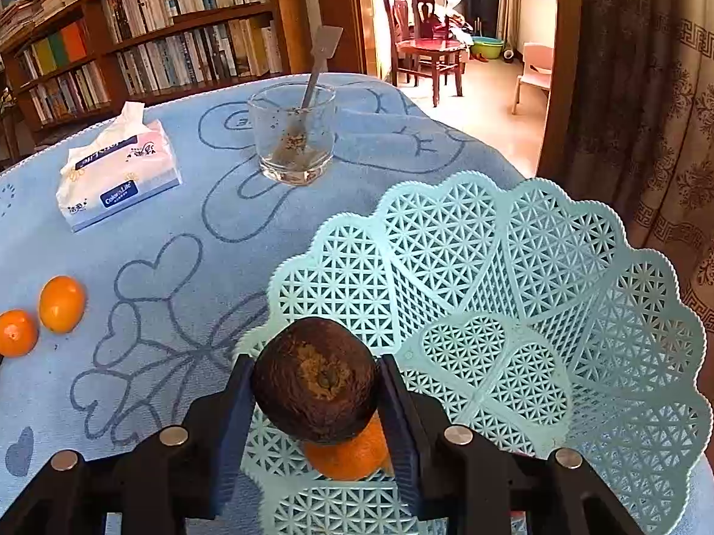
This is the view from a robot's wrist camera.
Query: For the tissue pack and the brown fruit near x=315, y=374, whose distance to the camera is larger?
Result: The tissue pack
Query: Is the brown fruit near x=315, y=374 more than 0.8 inches wide, edge to edge?
Result: Yes
Query: From the mint lattice basket near x=515, y=305, how far is the brown fruit near x=315, y=374?
Result: 5.6 inches
